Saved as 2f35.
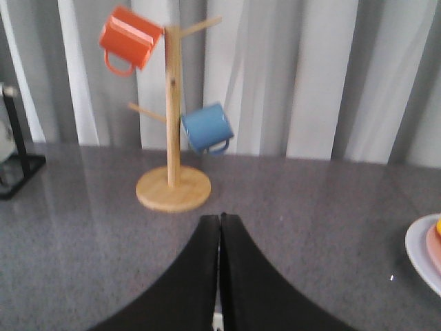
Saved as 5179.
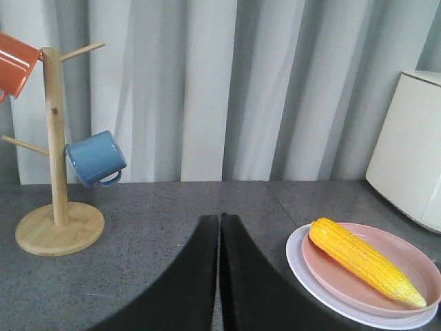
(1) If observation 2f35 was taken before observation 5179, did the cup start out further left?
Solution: no
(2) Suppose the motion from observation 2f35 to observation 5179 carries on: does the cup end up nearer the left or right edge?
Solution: left
